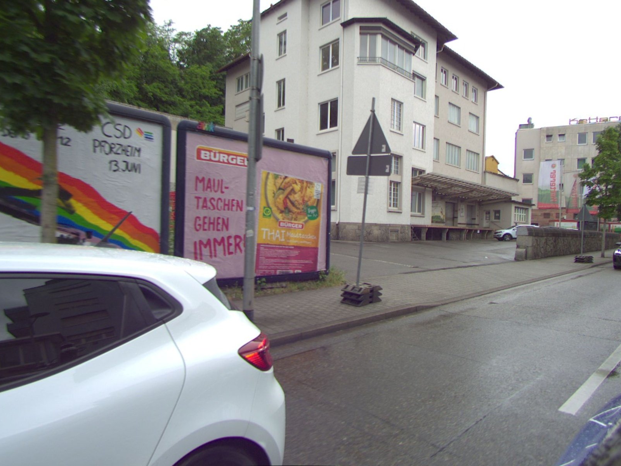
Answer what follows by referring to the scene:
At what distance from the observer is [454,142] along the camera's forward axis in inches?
1617

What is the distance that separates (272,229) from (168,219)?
2.27m

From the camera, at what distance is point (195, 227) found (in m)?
6.74

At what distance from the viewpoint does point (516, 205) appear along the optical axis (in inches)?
1724

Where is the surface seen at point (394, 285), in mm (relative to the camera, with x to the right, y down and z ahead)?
(2048, 1230, 9529)

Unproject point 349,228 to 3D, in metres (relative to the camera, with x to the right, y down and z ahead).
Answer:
(2.61, -0.29, 26.01)

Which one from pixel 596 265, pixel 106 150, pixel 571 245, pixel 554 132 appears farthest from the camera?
pixel 554 132

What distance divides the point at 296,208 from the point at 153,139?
330 cm

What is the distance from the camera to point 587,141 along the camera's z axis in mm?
53377

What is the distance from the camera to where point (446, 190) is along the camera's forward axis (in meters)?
38.2

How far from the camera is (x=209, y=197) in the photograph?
22.7ft

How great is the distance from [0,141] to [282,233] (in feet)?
16.1

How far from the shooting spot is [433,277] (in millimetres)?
11133

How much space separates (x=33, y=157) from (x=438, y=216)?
37404 mm

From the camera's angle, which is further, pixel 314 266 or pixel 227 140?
pixel 314 266

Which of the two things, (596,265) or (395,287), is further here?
(596,265)

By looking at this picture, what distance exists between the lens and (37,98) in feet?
11.1

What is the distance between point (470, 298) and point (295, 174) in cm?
467

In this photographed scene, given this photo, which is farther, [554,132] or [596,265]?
[554,132]

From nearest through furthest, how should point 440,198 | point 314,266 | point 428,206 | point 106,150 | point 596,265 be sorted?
point 106,150 < point 314,266 < point 596,265 < point 428,206 < point 440,198

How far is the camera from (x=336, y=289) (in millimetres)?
8345

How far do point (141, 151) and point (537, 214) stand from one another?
200ft

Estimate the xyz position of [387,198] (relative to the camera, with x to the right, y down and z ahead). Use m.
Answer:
(5.30, -2.28, 26.76)
